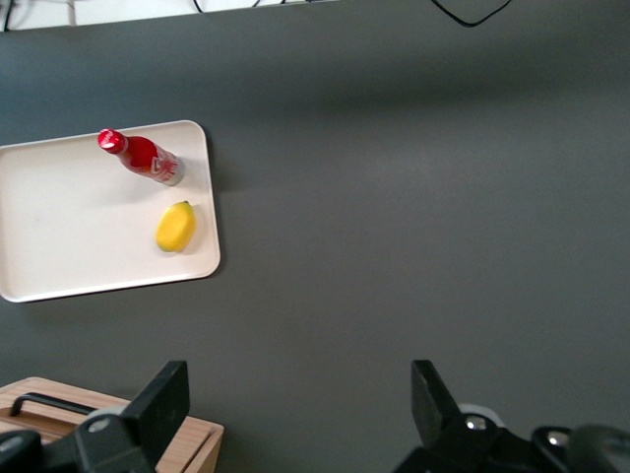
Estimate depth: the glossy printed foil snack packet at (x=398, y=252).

No glossy printed foil snack packet in view, so I can't say.

In this image, is the tray at (x=68, y=226) over 300 mm away from the camera? Return a boolean.

true

